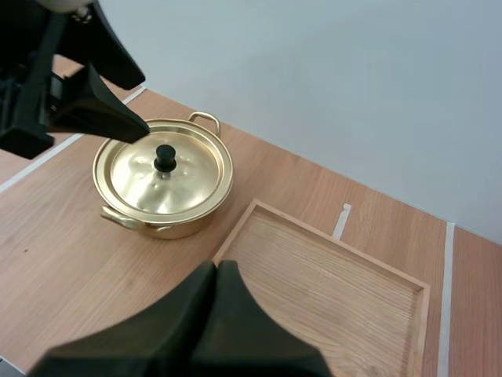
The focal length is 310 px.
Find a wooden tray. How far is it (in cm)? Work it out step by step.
Position in the image: (343, 301)
Edges: (219, 249), (423, 351)
Span in the image = sqrt((423 - 219)^2 + (351 - 249)^2) = 228 px
Actual span: about 25.8 cm
Distance = focal length * actual span / span in the image = 310 * 25.8 / 228 = 35.1 cm
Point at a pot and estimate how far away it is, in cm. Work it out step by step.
Position in the image: (162, 184)
Edges: (99, 192), (232, 164)
Span in the image = sqrt((232 - 99)^2 + (192 - 164)^2) = 136 px
Actual span: about 16.4 cm
Distance = focal length * actual span / span in the image = 310 * 16.4 / 136 = 37.4 cm
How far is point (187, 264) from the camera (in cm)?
38.8
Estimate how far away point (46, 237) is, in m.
0.382
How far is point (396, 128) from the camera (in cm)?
42.5
